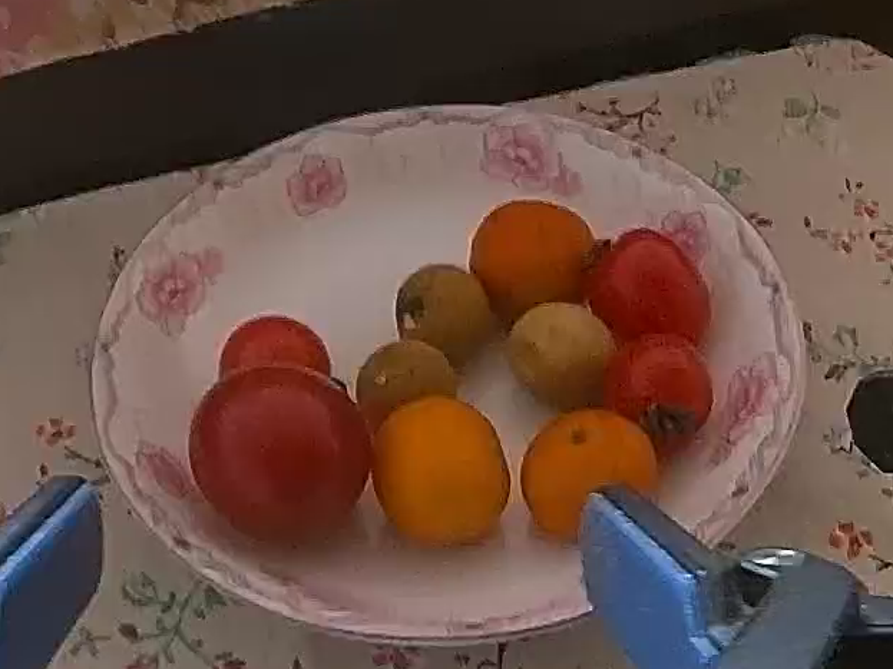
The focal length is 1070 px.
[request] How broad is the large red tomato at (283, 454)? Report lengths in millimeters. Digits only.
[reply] 41
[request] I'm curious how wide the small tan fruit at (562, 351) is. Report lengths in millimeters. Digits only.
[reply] 26
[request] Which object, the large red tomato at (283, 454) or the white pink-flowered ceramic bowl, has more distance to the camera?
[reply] white pink-flowered ceramic bowl
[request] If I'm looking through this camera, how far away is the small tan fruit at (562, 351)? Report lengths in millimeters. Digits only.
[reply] 268
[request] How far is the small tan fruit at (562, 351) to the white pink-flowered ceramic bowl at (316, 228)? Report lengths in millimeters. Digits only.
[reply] 95
